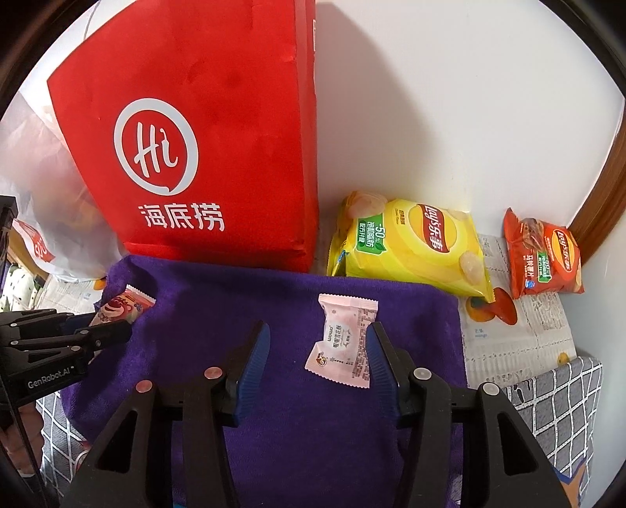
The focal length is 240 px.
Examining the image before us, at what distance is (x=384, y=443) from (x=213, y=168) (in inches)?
9.14

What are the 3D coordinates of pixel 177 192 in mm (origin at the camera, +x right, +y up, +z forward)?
(-109, 57, 158)

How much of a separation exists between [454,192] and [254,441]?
33.5cm

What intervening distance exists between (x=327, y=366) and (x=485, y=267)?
199 millimetres

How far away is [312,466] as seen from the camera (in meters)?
0.134

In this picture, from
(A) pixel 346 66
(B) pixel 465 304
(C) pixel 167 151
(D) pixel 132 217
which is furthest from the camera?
(B) pixel 465 304

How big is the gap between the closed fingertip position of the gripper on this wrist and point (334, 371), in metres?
0.066

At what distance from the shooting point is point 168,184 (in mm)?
153

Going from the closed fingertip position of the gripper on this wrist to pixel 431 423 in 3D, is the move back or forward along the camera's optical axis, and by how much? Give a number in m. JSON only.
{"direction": "back", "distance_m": 0.080}

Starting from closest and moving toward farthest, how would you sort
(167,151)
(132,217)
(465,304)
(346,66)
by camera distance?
(167,151) → (346,66) → (132,217) → (465,304)

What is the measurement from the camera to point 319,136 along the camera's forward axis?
224 mm

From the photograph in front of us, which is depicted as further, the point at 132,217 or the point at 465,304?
the point at 465,304

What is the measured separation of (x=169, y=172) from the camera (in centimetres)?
14.4

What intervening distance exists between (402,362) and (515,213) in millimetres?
339

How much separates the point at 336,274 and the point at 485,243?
0.241 metres

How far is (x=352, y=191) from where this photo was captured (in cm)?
27.3

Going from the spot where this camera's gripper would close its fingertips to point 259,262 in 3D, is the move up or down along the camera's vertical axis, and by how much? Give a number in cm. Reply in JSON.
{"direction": "up", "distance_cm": 3.9}

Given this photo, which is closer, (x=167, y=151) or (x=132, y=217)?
(x=167, y=151)

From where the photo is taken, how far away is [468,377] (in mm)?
174

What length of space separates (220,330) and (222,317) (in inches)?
0.51

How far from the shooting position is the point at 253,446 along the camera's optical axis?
0.468 feet

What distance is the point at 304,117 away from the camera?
12.3cm

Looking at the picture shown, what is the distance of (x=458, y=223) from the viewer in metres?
0.241

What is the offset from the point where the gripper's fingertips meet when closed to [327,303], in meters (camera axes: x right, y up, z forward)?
(0.007, 0.004, 0.076)

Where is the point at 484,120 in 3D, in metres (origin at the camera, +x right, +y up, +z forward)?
(0.178, 0.156, 0.176)

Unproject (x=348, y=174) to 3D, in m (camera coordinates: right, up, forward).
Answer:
(0.034, 0.103, 0.257)
